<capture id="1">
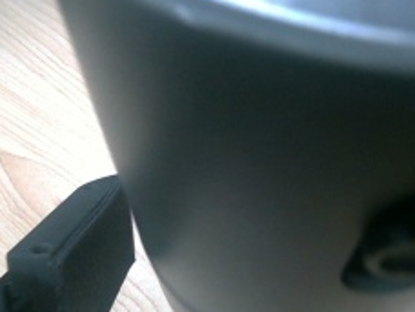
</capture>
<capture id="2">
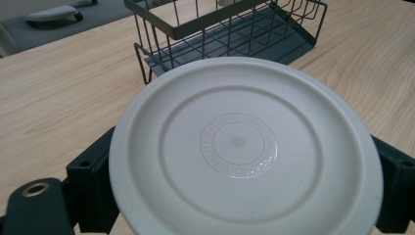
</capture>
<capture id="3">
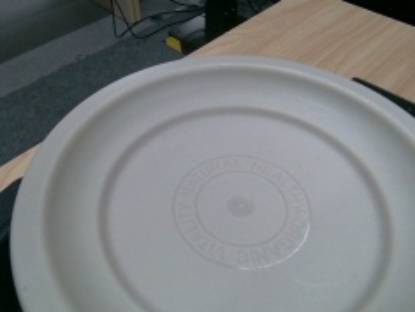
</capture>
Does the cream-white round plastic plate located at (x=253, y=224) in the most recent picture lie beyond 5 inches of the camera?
No
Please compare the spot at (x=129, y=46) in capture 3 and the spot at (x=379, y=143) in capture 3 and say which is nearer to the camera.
spot at (x=379, y=143) in capture 3
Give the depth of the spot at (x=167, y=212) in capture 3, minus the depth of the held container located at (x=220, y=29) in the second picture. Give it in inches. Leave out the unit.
-8.9
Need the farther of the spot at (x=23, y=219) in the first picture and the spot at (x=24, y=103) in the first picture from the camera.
spot at (x=24, y=103) in the first picture
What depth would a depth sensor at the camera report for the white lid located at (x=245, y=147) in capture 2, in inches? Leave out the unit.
2.9
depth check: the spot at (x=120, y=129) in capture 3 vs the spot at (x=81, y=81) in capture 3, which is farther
spot at (x=81, y=81) in capture 3
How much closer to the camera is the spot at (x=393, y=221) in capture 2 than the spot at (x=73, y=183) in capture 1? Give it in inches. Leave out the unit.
6.7
